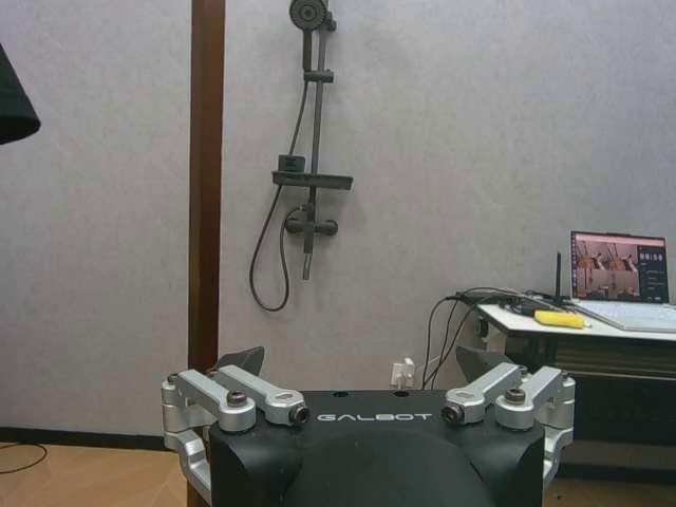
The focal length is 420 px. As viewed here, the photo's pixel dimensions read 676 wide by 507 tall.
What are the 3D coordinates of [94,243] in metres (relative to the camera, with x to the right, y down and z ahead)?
(-0.916, -0.061, 1.542)

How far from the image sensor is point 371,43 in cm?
146.0

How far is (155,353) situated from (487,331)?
3.982ft

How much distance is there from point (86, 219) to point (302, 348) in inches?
36.92

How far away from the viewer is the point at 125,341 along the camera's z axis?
1.58 meters

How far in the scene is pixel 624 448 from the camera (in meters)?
1.61

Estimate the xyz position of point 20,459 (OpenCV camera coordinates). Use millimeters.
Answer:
(-1190, 746, 1539)

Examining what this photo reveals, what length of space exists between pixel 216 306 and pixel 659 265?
144.5 centimetres

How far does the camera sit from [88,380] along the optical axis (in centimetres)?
160.4

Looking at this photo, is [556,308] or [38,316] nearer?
[556,308]

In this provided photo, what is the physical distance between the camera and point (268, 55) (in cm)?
146.5

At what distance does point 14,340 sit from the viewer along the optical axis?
158.6 centimetres

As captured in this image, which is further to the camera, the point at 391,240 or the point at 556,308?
the point at 391,240

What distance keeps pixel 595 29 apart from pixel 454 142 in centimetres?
62.2

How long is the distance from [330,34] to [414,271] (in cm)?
90.2

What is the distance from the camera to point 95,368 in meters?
1.60

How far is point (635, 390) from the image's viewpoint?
4.480 ft

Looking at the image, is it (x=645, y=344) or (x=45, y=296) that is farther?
(x=45, y=296)

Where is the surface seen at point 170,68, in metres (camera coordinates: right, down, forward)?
(-0.603, -0.682, 1.470)

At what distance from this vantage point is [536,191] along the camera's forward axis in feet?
4.98

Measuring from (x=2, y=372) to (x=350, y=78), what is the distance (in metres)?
1.73
